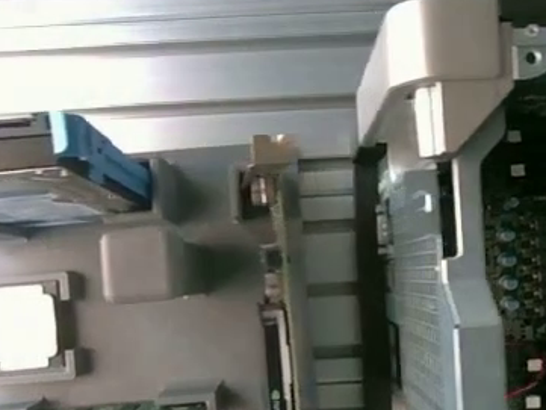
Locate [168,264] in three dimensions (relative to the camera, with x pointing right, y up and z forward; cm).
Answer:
(-4.1, -2.3, 23.5)

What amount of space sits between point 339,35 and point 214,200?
13.4 cm

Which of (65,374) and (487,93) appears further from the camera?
(65,374)

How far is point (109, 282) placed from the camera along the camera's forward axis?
0.23 meters

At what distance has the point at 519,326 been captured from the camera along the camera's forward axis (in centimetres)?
34.9

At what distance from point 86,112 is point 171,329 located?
15.0 cm

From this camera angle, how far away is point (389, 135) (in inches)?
11.97

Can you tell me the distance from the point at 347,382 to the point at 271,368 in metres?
0.10

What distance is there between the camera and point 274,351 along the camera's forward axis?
29.1cm

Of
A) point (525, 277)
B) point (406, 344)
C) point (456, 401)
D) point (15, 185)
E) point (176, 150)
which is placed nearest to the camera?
point (456, 401)

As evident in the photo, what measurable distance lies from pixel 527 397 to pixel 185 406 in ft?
0.66

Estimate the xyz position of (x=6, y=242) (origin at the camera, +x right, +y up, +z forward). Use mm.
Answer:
(-165, -24, 377)

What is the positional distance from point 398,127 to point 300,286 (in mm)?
129

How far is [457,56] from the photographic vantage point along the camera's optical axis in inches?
8.50

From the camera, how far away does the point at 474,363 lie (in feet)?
0.66

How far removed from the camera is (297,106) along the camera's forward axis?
390 millimetres

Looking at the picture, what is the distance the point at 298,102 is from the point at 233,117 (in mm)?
43

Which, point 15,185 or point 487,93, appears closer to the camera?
point 487,93

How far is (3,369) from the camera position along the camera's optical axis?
35.6 centimetres

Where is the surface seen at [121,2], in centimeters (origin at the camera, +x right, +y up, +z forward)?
(-9.7, 13.0, 40.4)

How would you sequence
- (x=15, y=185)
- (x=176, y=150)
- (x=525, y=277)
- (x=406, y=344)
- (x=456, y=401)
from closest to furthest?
(x=456, y=401), (x=15, y=185), (x=406, y=344), (x=525, y=277), (x=176, y=150)

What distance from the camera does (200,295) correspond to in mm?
364

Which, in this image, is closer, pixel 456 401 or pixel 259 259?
pixel 456 401
